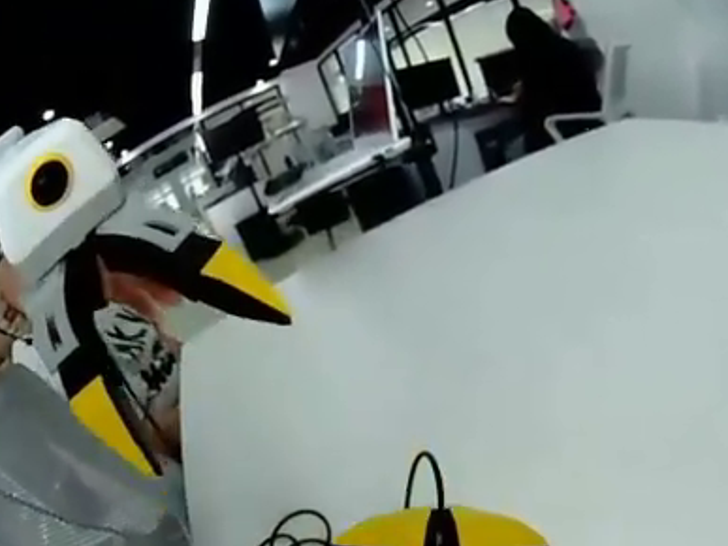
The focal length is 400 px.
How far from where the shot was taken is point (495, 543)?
0.07 meters

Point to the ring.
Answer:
(426, 481)

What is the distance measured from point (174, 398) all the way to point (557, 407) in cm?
70.2

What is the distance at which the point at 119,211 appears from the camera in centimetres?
18.7

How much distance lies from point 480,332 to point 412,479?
13.5cm

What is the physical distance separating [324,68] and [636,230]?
5685mm

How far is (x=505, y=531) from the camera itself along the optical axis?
7.3 cm

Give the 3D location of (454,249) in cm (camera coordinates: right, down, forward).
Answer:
(10.4, -2.8, 45.6)

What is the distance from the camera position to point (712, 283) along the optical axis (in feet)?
0.74

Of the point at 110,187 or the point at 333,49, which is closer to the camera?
the point at 110,187

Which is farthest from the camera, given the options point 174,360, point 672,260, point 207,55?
point 207,55

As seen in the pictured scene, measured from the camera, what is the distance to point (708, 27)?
3.529 feet

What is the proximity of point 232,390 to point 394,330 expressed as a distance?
17.7 cm

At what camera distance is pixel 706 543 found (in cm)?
9.2

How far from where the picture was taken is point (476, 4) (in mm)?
3076

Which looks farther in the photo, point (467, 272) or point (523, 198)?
point (523, 198)

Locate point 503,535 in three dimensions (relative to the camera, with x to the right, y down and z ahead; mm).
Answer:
(29, 60, 72)

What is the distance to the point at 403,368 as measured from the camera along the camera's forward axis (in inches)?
11.79
